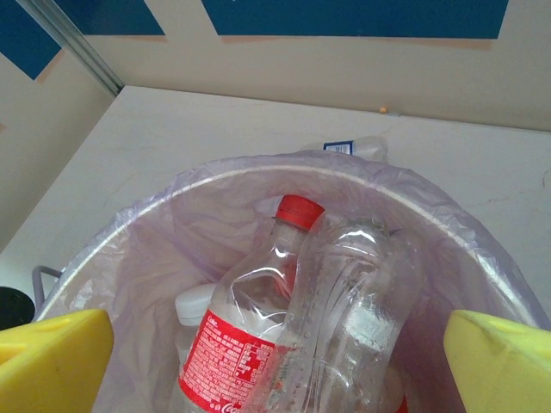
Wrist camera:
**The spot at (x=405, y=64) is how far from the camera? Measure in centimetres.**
Somewhere near 47.9 centimetres.

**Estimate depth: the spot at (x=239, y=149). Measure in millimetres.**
618 millimetres from the camera.

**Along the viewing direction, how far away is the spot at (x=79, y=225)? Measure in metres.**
About 0.650 metres.

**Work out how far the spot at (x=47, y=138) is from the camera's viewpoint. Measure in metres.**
Estimated at 0.764 metres.

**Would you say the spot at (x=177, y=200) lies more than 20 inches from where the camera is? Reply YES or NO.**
NO

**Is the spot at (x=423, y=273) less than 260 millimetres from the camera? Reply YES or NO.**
YES

